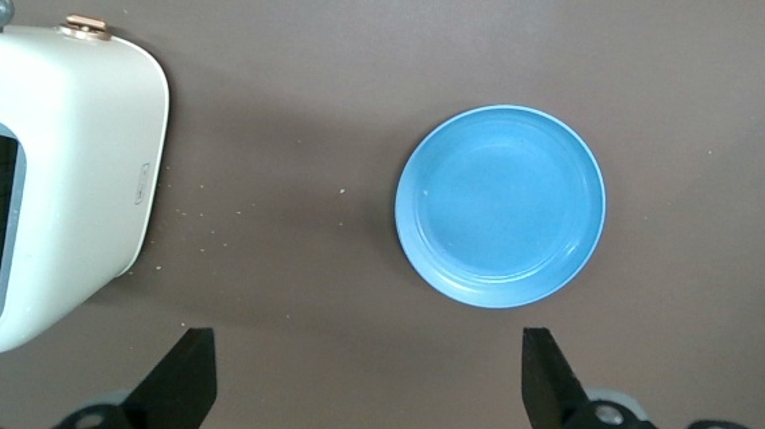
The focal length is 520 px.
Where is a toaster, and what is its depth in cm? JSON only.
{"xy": [69, 99], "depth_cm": 33.5}
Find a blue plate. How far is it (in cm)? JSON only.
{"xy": [501, 193], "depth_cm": 50.7}
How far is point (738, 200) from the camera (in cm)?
52.2
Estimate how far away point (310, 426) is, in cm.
55.0
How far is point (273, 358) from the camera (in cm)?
53.5
